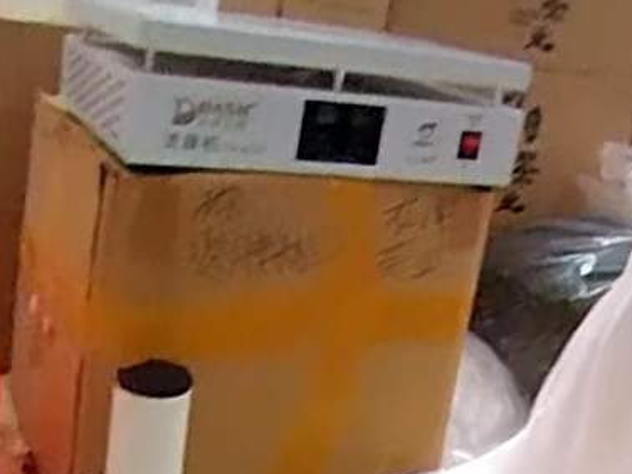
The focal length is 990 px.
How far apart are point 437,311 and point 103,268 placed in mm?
385

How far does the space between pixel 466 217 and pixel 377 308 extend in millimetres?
137

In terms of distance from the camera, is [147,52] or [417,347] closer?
[147,52]

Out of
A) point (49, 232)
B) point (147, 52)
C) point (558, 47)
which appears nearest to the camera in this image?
point (147, 52)

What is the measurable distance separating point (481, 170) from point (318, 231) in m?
0.20

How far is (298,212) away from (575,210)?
869mm

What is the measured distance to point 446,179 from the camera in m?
1.04

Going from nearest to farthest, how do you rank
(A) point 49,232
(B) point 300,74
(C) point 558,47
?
1. (B) point 300,74
2. (A) point 49,232
3. (C) point 558,47

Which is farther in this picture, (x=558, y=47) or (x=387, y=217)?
(x=558, y=47)

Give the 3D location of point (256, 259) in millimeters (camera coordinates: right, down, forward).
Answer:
(-57, 22, 948)

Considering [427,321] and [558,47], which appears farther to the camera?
[558,47]

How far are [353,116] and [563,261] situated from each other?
1.998 feet

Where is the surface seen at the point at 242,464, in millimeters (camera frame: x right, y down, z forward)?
(-76, 237, 1028)

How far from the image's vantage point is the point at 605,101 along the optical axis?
1.70m

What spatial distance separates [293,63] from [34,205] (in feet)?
1.06

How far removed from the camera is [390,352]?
42.43 inches

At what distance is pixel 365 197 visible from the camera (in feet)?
3.25

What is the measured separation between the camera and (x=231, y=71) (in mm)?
887

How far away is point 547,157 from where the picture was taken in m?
1.67

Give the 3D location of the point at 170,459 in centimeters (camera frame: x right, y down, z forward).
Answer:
(-13.3, 20.3, 90.0)

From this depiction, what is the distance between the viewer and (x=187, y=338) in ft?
3.12

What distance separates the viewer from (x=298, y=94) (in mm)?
932

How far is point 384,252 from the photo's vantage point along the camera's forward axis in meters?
1.03
